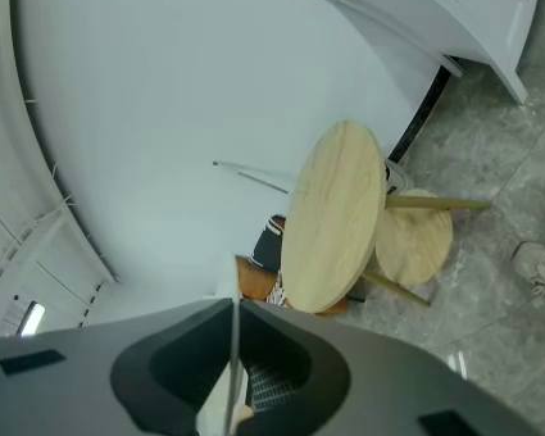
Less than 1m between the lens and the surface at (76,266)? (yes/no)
no

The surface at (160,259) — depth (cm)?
I'd estimate 212.6cm.

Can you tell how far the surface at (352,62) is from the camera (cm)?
74.2cm or so.

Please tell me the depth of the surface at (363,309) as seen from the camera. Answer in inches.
The depth is 45.9in.

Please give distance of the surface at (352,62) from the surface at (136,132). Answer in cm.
The distance is about 127.3cm.

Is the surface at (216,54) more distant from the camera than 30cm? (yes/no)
yes

